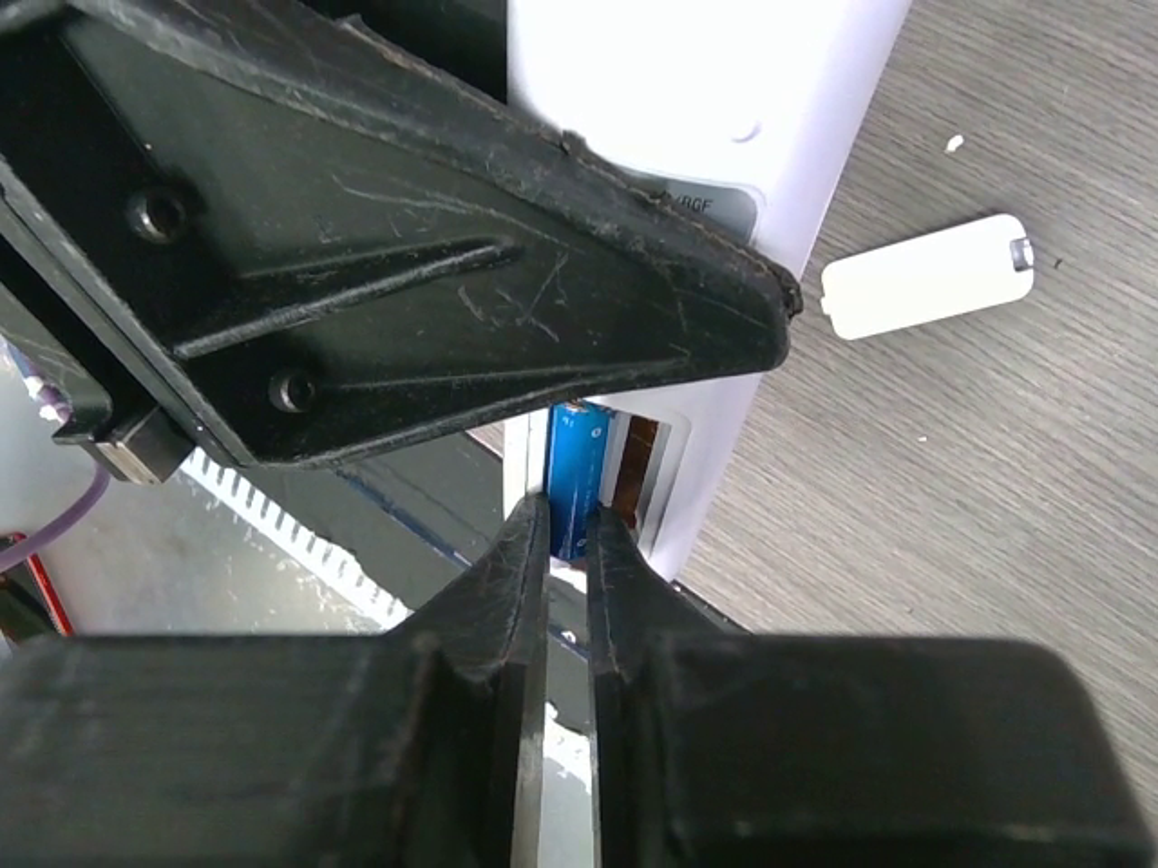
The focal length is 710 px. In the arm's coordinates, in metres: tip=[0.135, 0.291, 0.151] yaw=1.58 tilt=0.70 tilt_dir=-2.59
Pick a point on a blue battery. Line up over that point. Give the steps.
Blue battery: at (576, 434)
Going straight down, the gripper lands at: (568, 518)
Gap right in the image: about 0.007 m
Gap up in the image: about 0.023 m
Image right, in the arm's axes = (cos(yaw), sin(yaw)) = (cos(1.58), sin(1.58)) = (-0.009, 1.000)
Image up, in the arm's axes = (-sin(yaw), cos(yaw)) = (-1.000, -0.009)
Move = gap right * image right + gap up * image up = 0.007 * (-0.009, 1.000) + 0.023 * (-1.000, -0.009) = (-0.023, 0.007) m
Target = tip + move = (0.135, 0.291) + (-0.023, 0.007) = (0.112, 0.298) m
Length of the move = sqrt((-0.023)^2 + 0.007^2) = 0.024 m
Already lined up (within 0.02 m)? 0.024 >= 0.02, so no
